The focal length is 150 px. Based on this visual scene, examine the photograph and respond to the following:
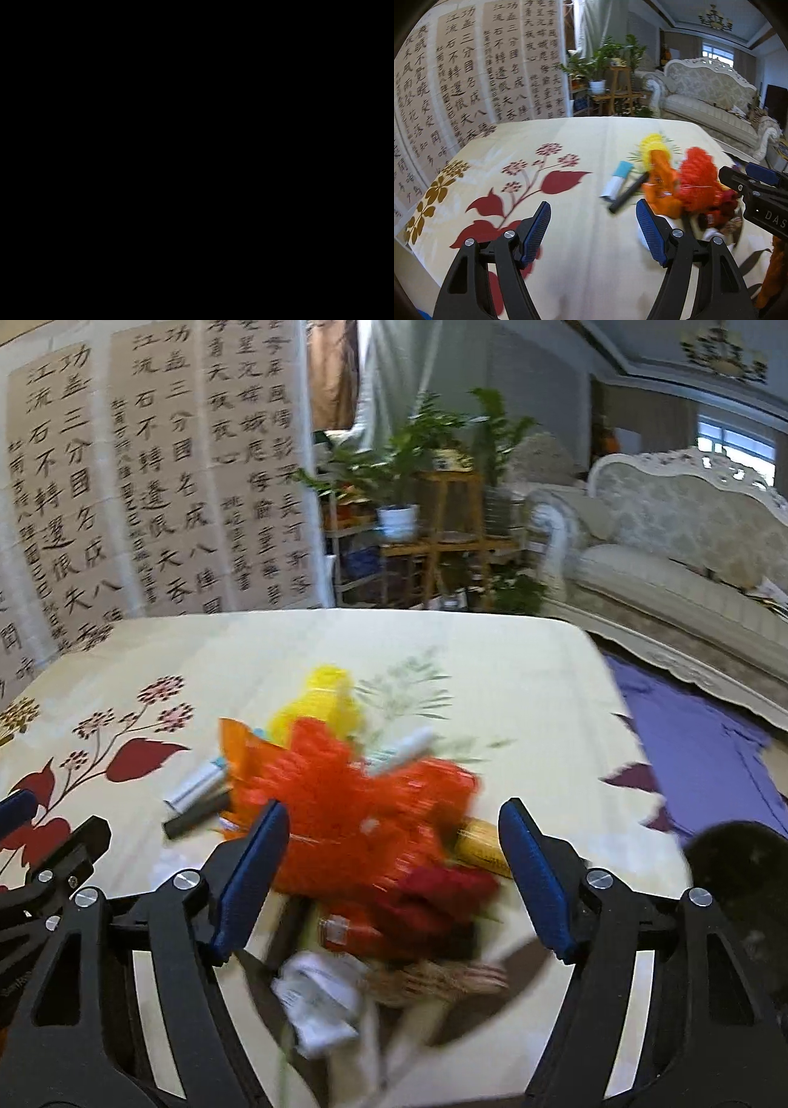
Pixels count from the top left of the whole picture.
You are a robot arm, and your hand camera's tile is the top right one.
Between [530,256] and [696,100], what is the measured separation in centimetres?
197.0

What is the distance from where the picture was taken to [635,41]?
104.9 cm

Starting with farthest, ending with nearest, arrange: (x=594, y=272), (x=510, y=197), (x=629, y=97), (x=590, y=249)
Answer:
(x=629, y=97) > (x=510, y=197) > (x=590, y=249) > (x=594, y=272)

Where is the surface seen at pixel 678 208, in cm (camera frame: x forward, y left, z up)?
(16.4, -10.9, -5.4)

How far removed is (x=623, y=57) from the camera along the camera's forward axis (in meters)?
1.172

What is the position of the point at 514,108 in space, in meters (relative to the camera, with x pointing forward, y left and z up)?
(0.863, 0.528, 0.381)

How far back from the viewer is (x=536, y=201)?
0.685 feet

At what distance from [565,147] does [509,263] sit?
29.1 centimetres

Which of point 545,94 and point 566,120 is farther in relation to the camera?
point 545,94

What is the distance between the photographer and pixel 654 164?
0.601 ft

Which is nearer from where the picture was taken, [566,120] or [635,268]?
[635,268]

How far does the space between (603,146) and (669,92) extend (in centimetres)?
176.5

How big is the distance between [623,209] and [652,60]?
4629mm

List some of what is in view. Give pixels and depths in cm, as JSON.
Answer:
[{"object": "desk", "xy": [591, 138], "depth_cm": 35.6}]

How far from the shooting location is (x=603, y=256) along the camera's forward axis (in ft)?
0.476

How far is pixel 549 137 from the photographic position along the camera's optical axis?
370mm

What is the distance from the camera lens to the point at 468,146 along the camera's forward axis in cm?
36.5

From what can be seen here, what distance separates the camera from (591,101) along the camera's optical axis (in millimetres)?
1644
